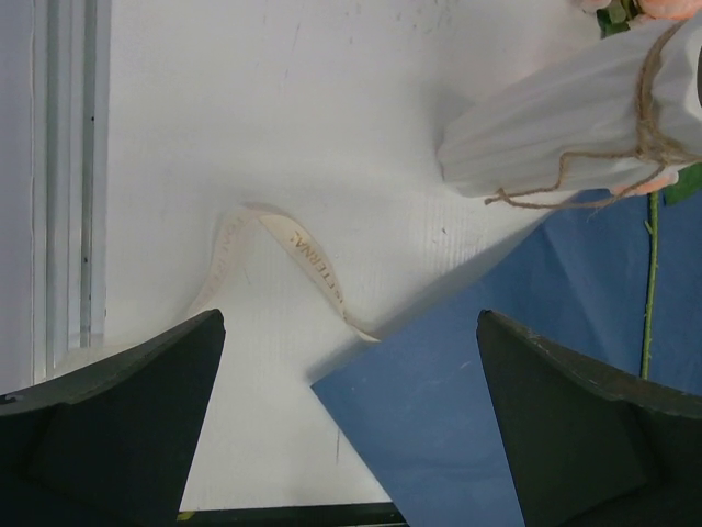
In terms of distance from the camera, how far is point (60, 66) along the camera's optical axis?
337 mm

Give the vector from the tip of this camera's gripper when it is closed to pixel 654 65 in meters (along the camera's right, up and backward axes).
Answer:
(0.127, 0.102, -0.027)

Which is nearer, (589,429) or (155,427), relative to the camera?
(589,429)

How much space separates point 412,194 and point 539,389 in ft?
1.003

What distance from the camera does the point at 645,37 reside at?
185mm

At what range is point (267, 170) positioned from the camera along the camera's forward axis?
364 mm

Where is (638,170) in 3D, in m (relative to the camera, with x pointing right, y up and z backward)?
(0.140, 0.049, -0.209)

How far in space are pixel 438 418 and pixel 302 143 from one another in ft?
0.935

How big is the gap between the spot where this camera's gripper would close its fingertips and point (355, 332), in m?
0.247

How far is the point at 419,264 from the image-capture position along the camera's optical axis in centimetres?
39.9

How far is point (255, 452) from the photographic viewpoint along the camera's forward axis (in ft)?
1.288

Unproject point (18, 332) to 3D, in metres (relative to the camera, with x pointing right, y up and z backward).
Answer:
(-0.278, -0.051, -0.353)

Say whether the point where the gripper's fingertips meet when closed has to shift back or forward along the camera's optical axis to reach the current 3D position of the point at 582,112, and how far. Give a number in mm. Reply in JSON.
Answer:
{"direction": "forward", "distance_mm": 63}

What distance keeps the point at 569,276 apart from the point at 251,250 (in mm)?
308

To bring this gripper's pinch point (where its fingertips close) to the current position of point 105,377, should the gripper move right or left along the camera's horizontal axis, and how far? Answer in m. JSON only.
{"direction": "left", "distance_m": 0.048}

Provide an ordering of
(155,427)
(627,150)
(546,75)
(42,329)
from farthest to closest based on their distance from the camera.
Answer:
(42,329)
(546,75)
(627,150)
(155,427)

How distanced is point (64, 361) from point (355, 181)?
29.1 cm

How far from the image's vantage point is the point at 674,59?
168 millimetres

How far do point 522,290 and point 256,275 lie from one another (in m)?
0.250

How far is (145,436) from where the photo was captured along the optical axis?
0.094 metres

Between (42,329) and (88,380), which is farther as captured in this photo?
(42,329)

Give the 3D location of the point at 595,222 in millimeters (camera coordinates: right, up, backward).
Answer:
(241, 48, -425)

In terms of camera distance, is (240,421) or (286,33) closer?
(286,33)

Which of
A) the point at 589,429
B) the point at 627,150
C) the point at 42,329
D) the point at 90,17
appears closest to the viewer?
the point at 589,429

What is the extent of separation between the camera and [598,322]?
1.442 feet

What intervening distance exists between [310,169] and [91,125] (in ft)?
0.584

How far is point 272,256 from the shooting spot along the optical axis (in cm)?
37.3
